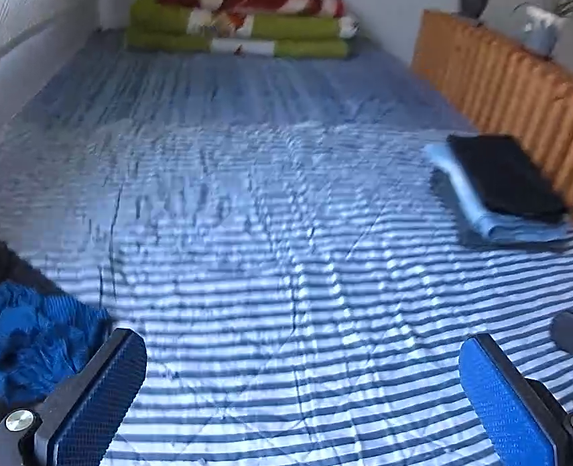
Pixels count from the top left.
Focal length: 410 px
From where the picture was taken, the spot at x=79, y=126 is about 1.022 m away.
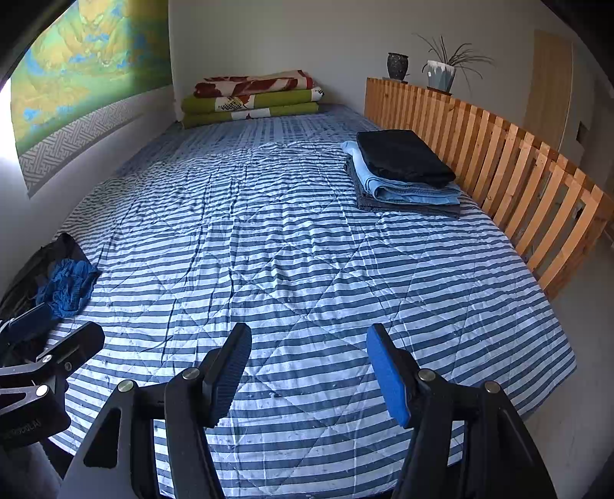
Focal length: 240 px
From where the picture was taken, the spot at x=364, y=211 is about 0.471 m away.
